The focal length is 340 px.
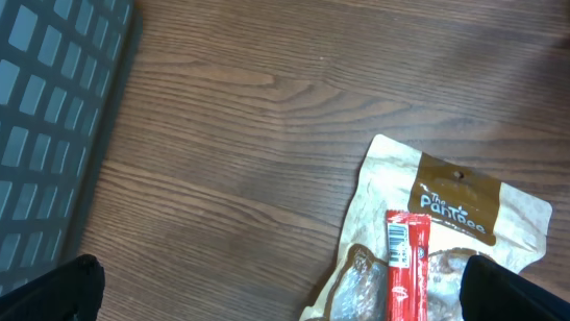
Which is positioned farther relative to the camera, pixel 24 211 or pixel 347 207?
pixel 347 207

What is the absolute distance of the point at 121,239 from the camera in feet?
1.06

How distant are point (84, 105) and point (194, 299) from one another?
0.638 feet

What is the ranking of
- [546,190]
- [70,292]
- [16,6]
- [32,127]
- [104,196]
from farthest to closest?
[104,196] > [546,190] > [32,127] > [16,6] > [70,292]

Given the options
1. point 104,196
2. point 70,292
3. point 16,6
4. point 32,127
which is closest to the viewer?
point 70,292

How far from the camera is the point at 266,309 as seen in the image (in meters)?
0.30

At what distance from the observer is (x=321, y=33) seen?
0.34 meters

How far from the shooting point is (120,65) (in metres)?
0.33

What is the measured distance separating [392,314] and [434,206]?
3.54 inches

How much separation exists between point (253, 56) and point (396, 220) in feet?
0.68

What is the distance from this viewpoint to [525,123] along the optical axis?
0.985 feet

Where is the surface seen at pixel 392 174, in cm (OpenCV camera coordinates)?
(9.3, 1.2, 29.5)

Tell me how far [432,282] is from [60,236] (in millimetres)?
307

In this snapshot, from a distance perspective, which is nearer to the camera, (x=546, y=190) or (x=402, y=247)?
(x=402, y=247)

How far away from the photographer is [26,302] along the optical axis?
6.6 cm

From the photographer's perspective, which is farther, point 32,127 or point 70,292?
point 32,127

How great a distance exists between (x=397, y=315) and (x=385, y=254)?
4.4 cm

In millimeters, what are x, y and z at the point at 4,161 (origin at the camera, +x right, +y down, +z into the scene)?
(-181, 0, 212)

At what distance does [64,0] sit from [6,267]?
19.3cm

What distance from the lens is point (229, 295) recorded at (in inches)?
11.92

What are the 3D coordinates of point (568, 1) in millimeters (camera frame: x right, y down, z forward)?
(264, -148, 315)

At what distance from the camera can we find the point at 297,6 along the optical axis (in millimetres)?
346

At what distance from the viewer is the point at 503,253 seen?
0.27 m
